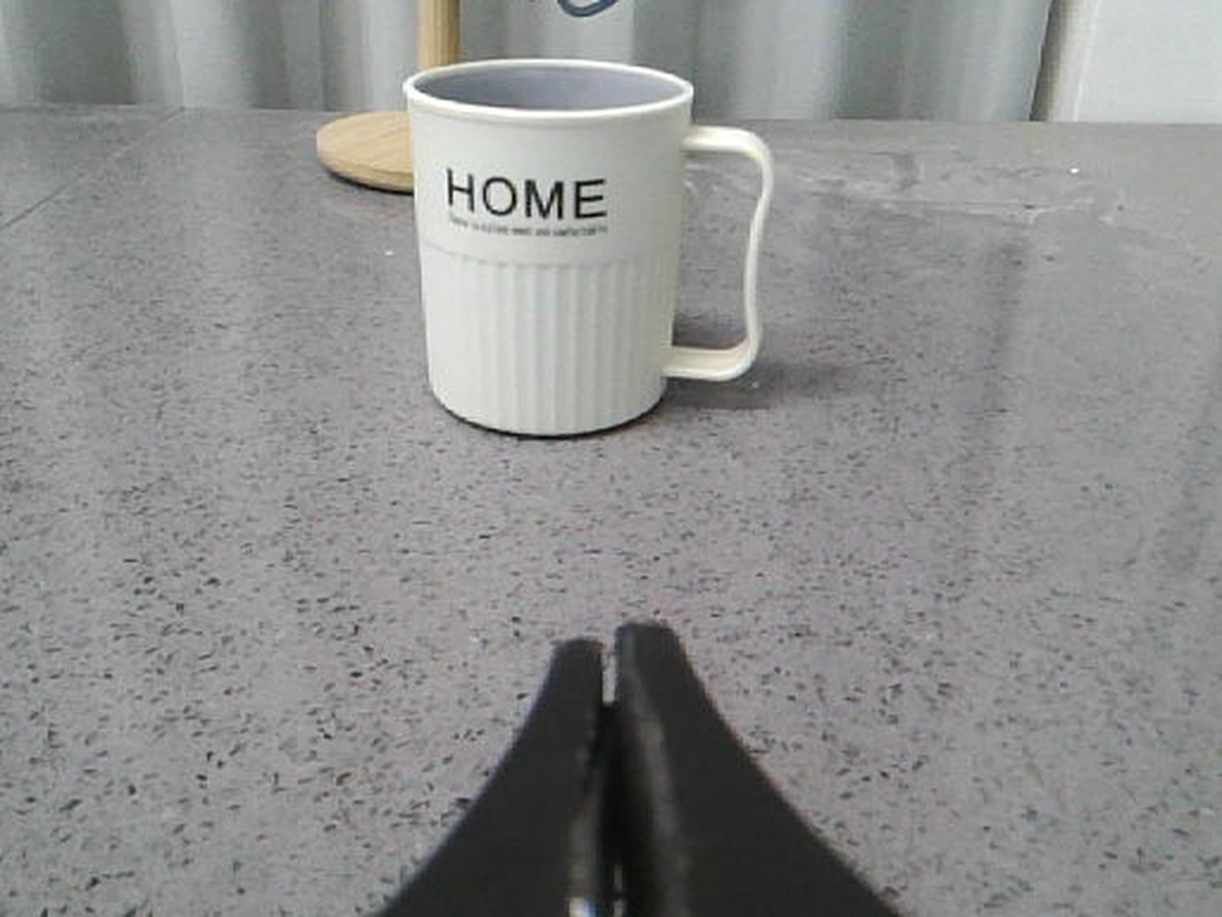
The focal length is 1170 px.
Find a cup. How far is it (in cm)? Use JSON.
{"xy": [546, 163], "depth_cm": 30.9}
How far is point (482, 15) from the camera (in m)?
0.76
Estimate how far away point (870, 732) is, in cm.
23.9
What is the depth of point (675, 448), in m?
0.35
